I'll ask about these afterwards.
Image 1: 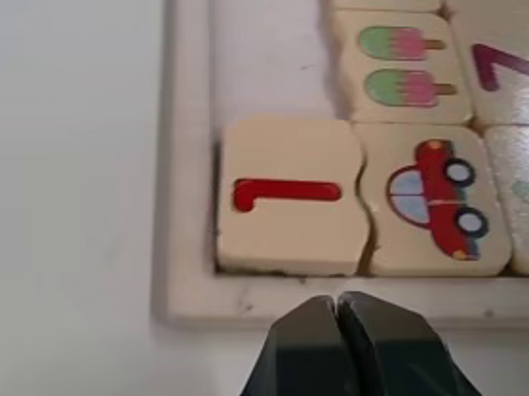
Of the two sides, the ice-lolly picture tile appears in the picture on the right.
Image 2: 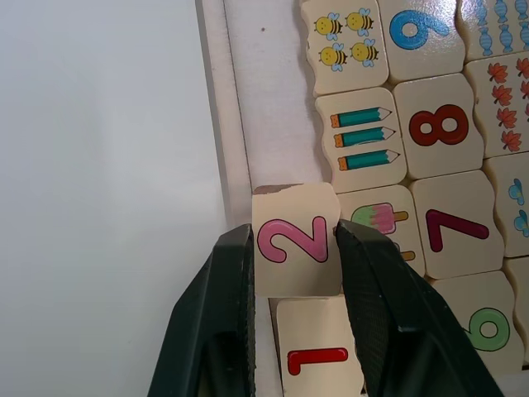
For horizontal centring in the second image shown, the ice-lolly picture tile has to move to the left.
